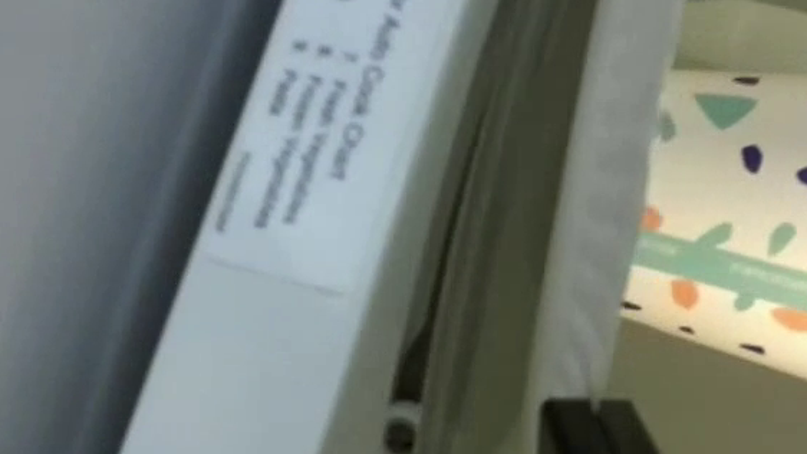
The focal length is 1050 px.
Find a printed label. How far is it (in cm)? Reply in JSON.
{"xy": [342, 92], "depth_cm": 16.7}
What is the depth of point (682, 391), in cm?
45.4
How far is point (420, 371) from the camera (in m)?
0.201
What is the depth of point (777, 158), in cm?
22.0
